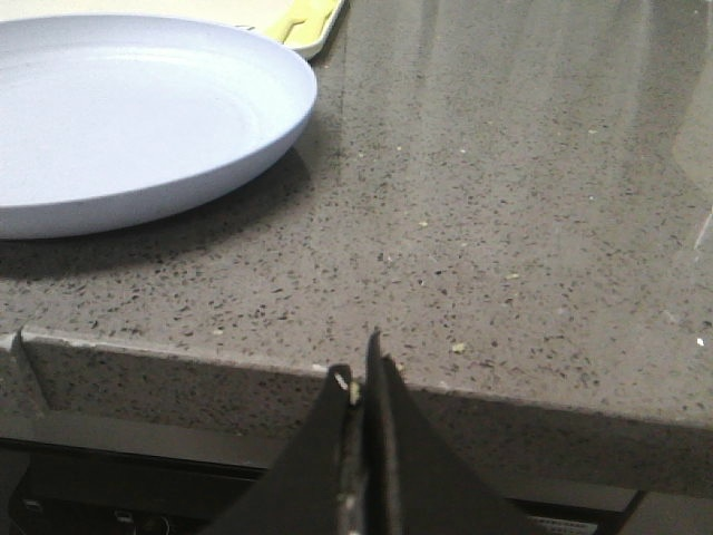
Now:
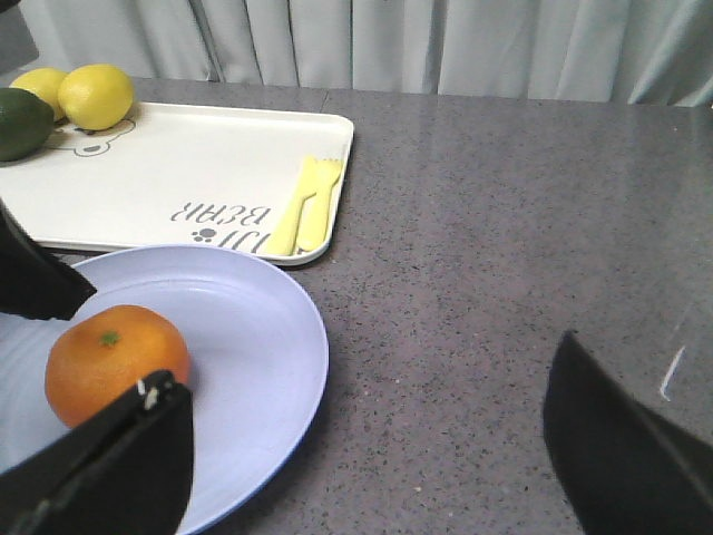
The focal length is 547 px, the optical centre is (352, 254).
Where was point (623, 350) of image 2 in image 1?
[660, 143]
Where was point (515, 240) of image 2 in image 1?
[531, 66]
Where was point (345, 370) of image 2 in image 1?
[337, 139]
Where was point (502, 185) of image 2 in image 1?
[515, 33]
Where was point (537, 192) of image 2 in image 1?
[553, 38]
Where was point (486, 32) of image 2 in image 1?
out of view
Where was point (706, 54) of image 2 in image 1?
out of view
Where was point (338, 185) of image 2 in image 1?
[333, 14]
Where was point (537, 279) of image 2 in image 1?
[558, 91]
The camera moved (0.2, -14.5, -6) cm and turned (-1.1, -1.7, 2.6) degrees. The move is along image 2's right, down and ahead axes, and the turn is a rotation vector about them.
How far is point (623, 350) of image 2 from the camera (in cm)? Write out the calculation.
Match in image 1: (660, 143)
Lens distortion: small
Without the rotation = (660, 143) rotated by (1.1, 1.7, -2.6) degrees = (677, 115)
Shift in y = 115 - 350 = -235 px
Pixels from centre = 115 - 254 = -139 px
Depth = (focal length × move down - pixels from centre × move ahead) / shift = (547 × (-14.5) - (-139) × (-6)) / (-235) = (-7931.5 - 834) / (-235) = -8765.5 / (-235) = 37.3 cm
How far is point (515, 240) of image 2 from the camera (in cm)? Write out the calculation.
Match in image 1: (531, 66)
Lens distortion: small
Without the rotation = (531, 66) rotated by (1.1, 1.7, -2.6) degrees = (541, 44)
Shift in y = 44 - 240 = -196 px
Pixels from centre = 44 - 254 = -210 px
Depth = (focal length × move down - pixels from centre × move ahead) / shift = (547 × (-14.5) - (-210) × (-6)) / (-196) = (-7931.5 - 1260) / (-196) = -9191.5 / (-196) = 46.9 cm
